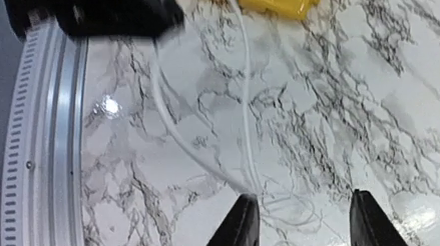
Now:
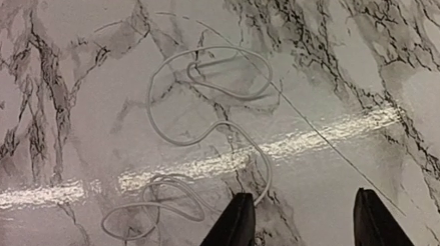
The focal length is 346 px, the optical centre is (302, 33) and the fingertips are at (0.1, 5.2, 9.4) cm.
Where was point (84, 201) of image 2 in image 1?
out of view
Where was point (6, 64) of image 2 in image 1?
[113, 199]
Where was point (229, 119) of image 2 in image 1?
[287, 238]
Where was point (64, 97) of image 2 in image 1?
[166, 225]
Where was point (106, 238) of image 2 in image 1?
out of view
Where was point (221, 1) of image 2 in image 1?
[276, 159]
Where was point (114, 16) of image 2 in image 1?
[200, 170]
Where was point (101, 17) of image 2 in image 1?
[190, 170]
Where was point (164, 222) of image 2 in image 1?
out of view
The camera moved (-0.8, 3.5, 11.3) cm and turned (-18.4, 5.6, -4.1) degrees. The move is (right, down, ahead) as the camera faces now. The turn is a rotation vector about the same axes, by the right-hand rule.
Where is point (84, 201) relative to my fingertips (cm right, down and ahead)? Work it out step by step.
Match in image 1: out of view, so can't triangulate
Depth ~ 17.0 cm
Right of the camera ~ -13.7 cm
Down from the camera ~ 10.6 cm
Offset = (right, down, depth) - fingertips = (-13.7, 10.6, 17.0) - (0.1, 5.2, 9.4) = (-13.8, 5.4, 7.6) cm
Between the fingers? no
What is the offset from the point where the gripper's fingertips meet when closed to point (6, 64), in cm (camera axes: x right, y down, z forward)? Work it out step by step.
Match in image 1: (113, 199)
Lens distortion: too large to triangulate
Depth ~ 19.3 cm
Right of the camera ~ -22.3 cm
Down from the camera ~ 2.3 cm
Offset = (right, down, depth) - fingertips = (-22.3, 2.3, 19.3) - (0.1, 5.2, 9.4) = (-22.4, -2.9, 9.9) cm
Between the fingers? no
